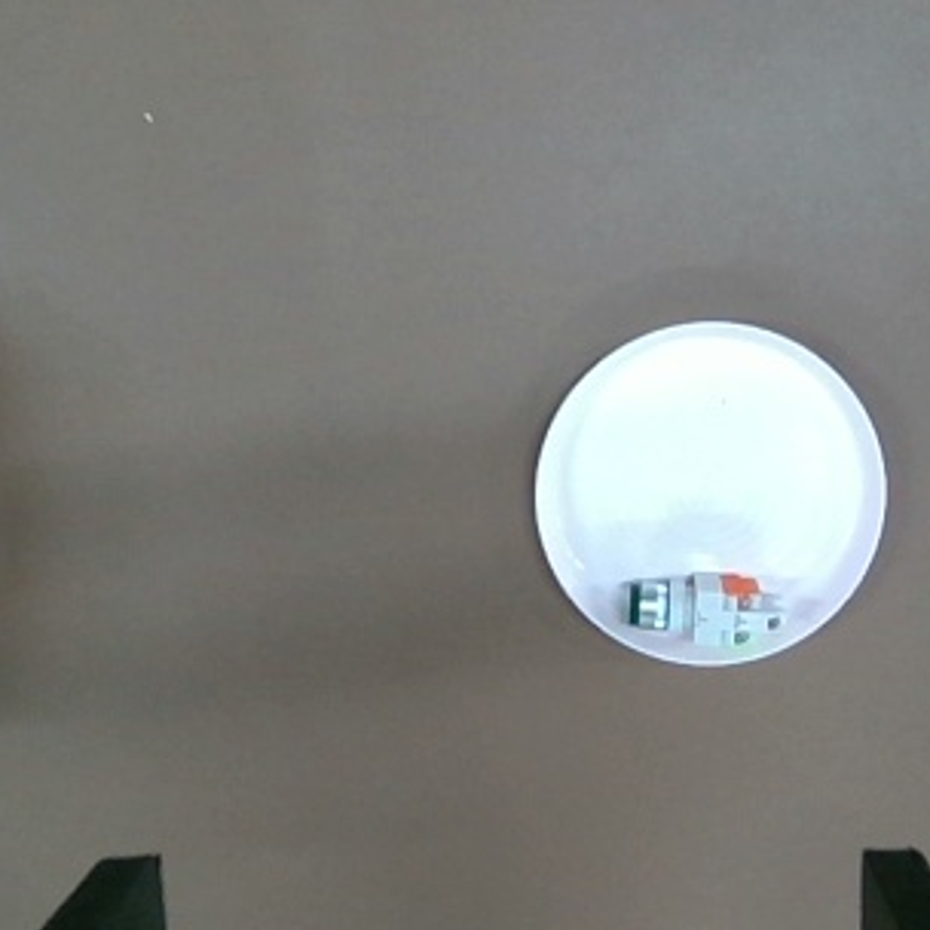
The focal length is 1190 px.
Input: To slide the pink plate at <705, 475> toward the centre of the photo, which side of it should I push, right or left?
Options: right | left
Output: right
Input: Would cropping away the left half of the photo leave the pink plate at <705, 475> in it?
Options: yes | no
Output: yes
